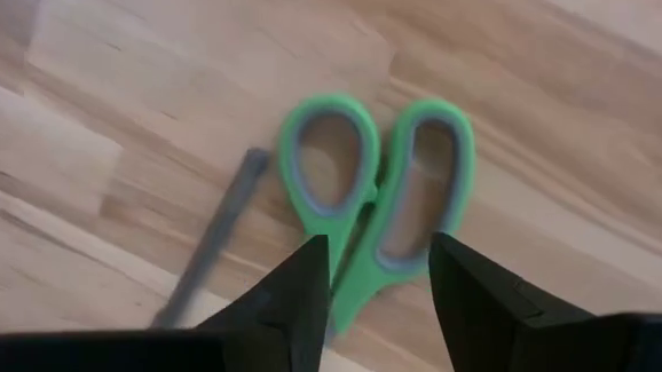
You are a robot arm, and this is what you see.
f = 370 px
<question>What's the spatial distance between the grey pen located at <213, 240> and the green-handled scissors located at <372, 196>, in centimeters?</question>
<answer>~7.1 centimeters.</answer>
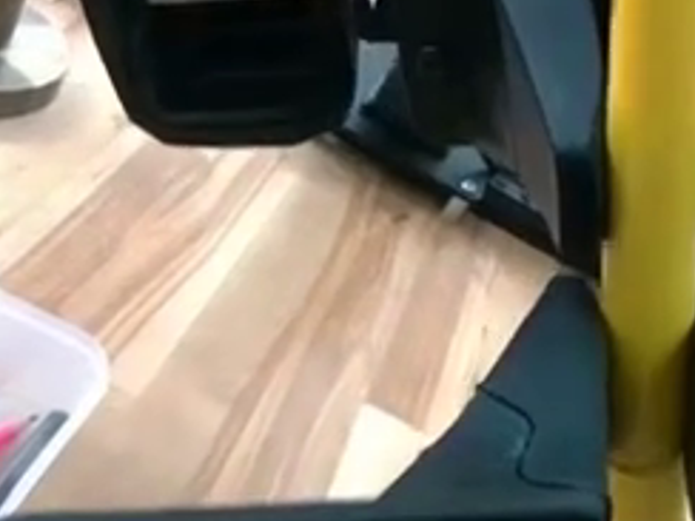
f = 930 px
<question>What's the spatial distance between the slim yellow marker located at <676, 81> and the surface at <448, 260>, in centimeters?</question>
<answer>~50.2 centimeters.</answer>
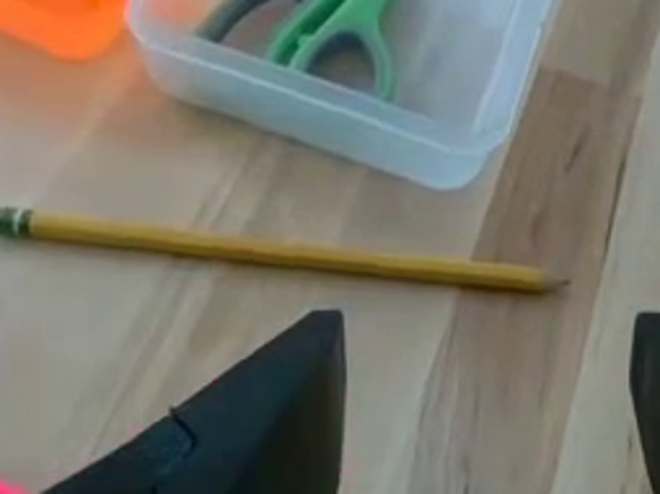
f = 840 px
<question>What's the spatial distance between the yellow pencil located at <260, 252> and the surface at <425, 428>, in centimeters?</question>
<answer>~7.5 centimeters.</answer>
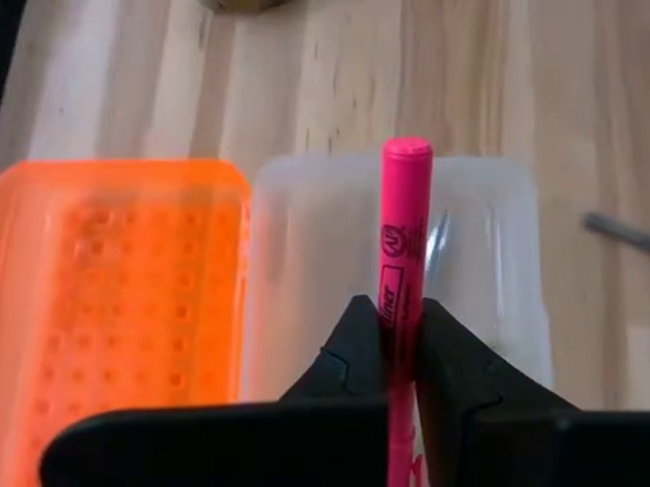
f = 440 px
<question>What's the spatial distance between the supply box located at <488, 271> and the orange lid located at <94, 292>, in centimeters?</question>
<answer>~20.7 centimeters.</answer>
